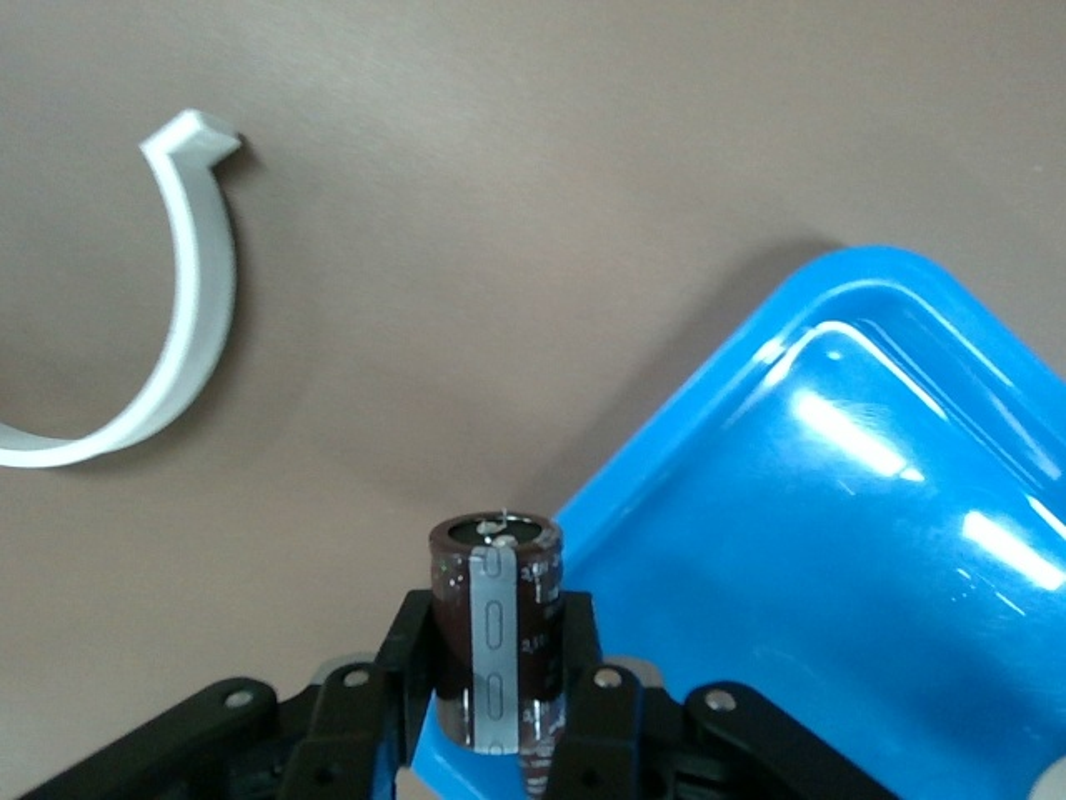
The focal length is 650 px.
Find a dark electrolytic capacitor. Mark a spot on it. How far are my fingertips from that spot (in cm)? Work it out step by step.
Where the fingertips would meet: at (497, 651), depth ≈ 16.4 cm
Dark electrolytic capacitor: at (497, 559), depth ≈ 13.2 cm
Ahead = object depth − fingertip depth = 13.2 − 16.4 = -3.2 cm
Right of the fingertips ≈ 0.2 cm
Down from the fingertips ≈ -3.1 cm
Straight-line distance = √(ahead² + right² + down²) = √((-3.2)² + 0.2² + (-3.1)²) = 4.5 cm
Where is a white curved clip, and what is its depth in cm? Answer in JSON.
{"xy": [184, 150], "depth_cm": 23.6}
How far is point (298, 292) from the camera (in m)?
0.260
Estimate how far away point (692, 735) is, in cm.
10.8
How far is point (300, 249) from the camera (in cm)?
25.8
